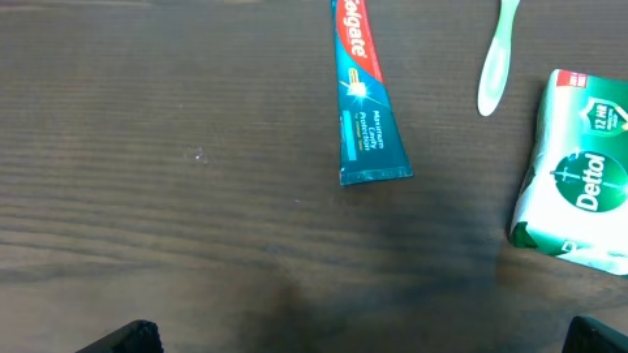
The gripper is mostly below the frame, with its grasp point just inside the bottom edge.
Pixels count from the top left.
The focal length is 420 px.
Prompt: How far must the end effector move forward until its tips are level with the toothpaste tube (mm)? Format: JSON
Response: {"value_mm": 148}

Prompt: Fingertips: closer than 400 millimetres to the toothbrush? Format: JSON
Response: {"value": true}

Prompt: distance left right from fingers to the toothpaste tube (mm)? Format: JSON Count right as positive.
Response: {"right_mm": 7}

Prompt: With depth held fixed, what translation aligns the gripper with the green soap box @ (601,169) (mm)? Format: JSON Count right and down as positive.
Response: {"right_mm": 99, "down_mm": -7}

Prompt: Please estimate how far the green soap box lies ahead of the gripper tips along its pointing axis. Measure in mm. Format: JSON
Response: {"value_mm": 82}

